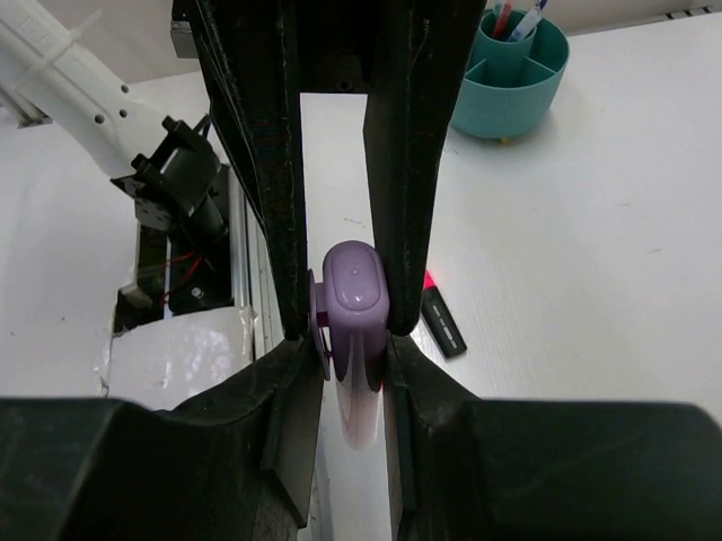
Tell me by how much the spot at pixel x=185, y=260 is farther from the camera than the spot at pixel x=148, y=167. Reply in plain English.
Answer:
The depth of the spot at pixel x=185, y=260 exceeds that of the spot at pixel x=148, y=167 by 12.3 cm.
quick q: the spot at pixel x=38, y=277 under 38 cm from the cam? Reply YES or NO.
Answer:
NO
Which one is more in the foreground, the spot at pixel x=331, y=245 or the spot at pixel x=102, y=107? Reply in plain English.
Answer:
Depth-wise, of the spot at pixel x=331, y=245 and the spot at pixel x=102, y=107, the nearer is the spot at pixel x=102, y=107.
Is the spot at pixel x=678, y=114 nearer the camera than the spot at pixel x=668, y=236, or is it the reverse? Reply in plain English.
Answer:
In the comparison between the spot at pixel x=678, y=114 and the spot at pixel x=668, y=236, the closer to the camera is the spot at pixel x=668, y=236.
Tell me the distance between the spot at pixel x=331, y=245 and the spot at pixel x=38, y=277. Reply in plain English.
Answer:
Between the spot at pixel x=331, y=245 and the spot at pixel x=38, y=277, the distance is 34.6 cm.
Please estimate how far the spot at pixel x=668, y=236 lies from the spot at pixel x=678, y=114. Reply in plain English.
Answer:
Measured in 3D, the distance from the spot at pixel x=668, y=236 to the spot at pixel x=678, y=114 is 19.7 cm.
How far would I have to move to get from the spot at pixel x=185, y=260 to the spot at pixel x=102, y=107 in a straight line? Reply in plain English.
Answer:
From the spot at pixel x=185, y=260 to the spot at pixel x=102, y=107 it is 19.3 cm.
